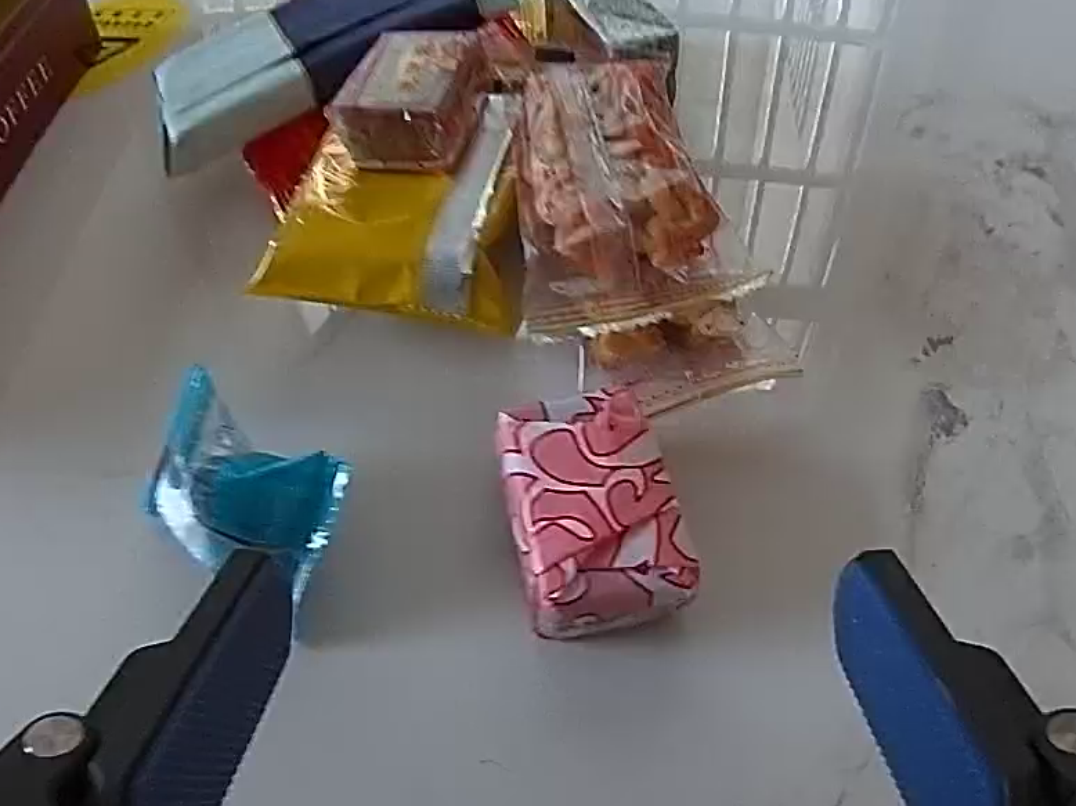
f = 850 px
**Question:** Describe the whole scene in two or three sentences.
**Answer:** Several wrapped snacks and packets in different colours are piled on a glossy, light-coloured surface, with a pink patterned packet and a shiny blue one lying in front of the pile. The two jaws of a gripper reach in from the bottom corners. Part of a dark reddish-brown box shows at the top left, and a grid of light lines is reflected in the surface.

**Question:** What's the distance between the blue-wrapped candy @ x=239, y=488 and the pink patterned candy @ x=595, y=512?
**Answer:** 74mm

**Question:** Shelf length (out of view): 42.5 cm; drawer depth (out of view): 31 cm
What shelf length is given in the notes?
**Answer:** The notes give the shelf length as 42.5 cm.

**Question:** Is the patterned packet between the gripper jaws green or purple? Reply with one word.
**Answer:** Pink

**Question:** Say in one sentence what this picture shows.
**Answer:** An open gripper is positioned around a small pink patterned packet on a pale, shiny surface, with other wrapped snacks nearby.

**Question:** Is the pink patterned candy @ x=595, y=512's width under 20mm?
**Answer:** no

